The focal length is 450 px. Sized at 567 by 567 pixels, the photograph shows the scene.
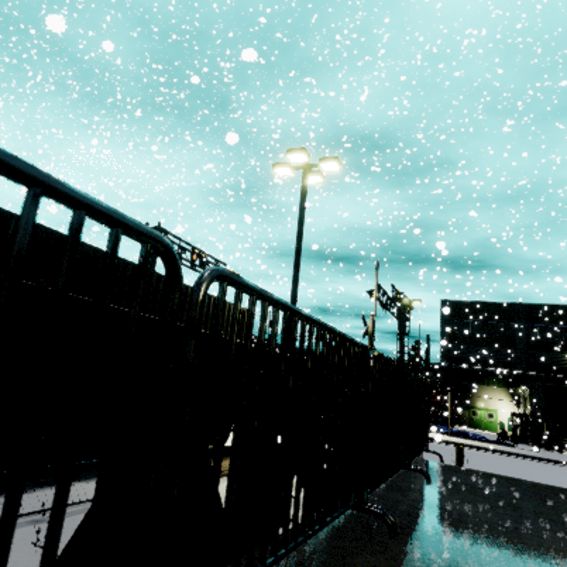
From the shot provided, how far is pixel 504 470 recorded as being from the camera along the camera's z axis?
73.9 feet

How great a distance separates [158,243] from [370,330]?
1800 centimetres

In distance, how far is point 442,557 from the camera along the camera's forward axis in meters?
2.46

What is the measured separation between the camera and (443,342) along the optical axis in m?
13.5

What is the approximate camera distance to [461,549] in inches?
105

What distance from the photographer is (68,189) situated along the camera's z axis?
69cm

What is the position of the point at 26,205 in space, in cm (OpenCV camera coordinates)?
(-39, -12, 63)

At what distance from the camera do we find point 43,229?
695 centimetres

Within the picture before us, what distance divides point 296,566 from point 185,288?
30.5ft

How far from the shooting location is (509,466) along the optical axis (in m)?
24.7

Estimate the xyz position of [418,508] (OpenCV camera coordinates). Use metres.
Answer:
(0.89, 1.53, 3.45)

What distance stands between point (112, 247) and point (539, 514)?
171 inches

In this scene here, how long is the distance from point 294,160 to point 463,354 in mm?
50536

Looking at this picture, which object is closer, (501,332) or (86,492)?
(86,492)

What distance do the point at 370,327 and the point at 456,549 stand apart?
16.1m

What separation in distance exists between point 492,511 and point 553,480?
842 inches

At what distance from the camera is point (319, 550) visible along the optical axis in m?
2.21

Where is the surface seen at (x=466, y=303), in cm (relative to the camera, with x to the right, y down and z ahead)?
(2223, 207, 6115)

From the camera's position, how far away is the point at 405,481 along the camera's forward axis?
14.6 feet
